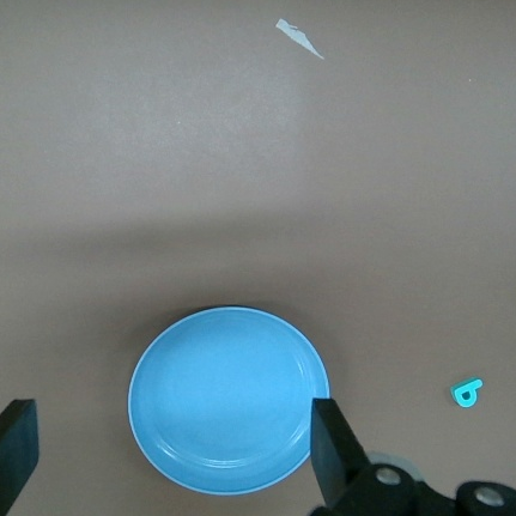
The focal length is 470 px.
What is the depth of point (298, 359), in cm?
46.5
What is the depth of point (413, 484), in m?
0.102
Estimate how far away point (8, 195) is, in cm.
43.9
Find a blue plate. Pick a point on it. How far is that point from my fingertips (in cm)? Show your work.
Where the fingertips would meet: pixel (175, 409), depth ~ 16.4 cm
Blue plate: pixel (223, 389), depth ~ 47.0 cm
Ahead = object depth - fingertip depth = 47.0 - 16.4 = 30.6 cm
Right of the fingertips ~ 2.9 cm
Down from the fingertips ~ 9.6 cm
Distance = sqrt(ahead**2 + right**2 + down**2) = sqrt(30.6**2 + 2.9**2 + 9.6**2) = 32.2 cm
